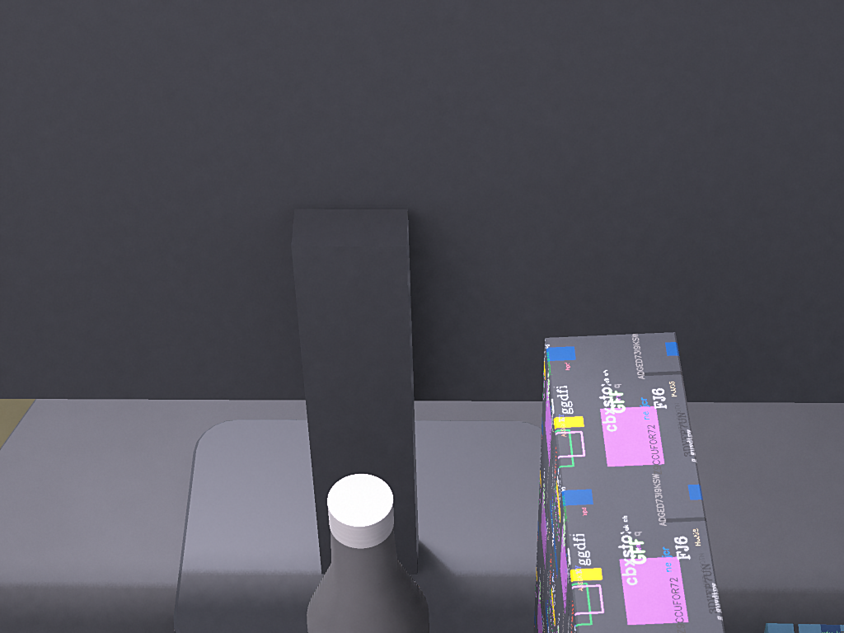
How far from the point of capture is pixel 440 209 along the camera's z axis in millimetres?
1014

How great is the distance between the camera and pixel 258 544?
1.21 meters

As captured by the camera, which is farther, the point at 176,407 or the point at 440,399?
the point at 176,407

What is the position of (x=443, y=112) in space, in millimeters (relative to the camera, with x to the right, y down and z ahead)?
(10, -94, 967)

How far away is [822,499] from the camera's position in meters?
1.24

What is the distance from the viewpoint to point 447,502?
1.23 m

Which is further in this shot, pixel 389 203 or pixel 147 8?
pixel 389 203

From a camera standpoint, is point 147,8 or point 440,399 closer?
point 147,8

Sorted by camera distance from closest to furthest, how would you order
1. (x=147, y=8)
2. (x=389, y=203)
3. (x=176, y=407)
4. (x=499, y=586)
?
(x=147, y=8), (x=389, y=203), (x=499, y=586), (x=176, y=407)

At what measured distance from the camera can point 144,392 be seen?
1.12m

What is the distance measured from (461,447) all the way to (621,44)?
386 mm

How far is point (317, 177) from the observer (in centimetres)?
100.0

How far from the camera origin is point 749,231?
3.349 ft

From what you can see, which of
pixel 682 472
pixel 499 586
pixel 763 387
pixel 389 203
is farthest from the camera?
pixel 499 586

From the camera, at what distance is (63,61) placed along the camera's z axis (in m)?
0.95

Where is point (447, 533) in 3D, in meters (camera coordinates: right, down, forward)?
(0.015, 0.126, 1.215)

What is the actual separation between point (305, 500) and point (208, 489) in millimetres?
58

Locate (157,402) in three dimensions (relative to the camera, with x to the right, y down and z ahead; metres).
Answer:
(-0.164, 0.054, 1.299)

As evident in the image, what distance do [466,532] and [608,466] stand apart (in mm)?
355

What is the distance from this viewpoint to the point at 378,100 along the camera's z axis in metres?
0.96

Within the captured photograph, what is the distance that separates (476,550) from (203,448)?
180 millimetres

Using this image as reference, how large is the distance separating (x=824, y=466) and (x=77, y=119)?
1.718 feet

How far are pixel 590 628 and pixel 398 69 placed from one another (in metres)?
0.28
